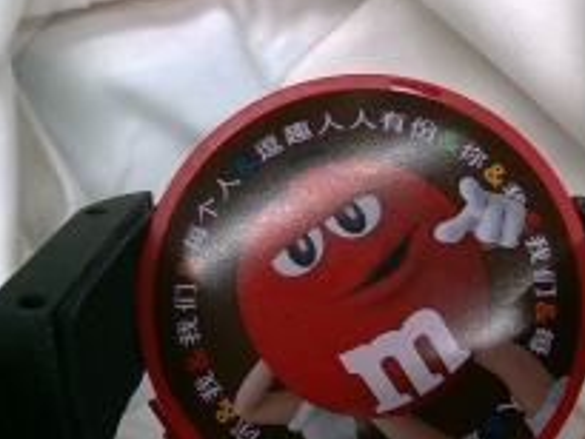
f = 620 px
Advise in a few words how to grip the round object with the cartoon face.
Grip it gently by its rim
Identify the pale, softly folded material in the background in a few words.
A white cloth
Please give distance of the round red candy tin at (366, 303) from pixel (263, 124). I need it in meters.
0.026 meters
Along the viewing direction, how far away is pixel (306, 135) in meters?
0.079 meters
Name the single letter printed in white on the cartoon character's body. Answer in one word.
m
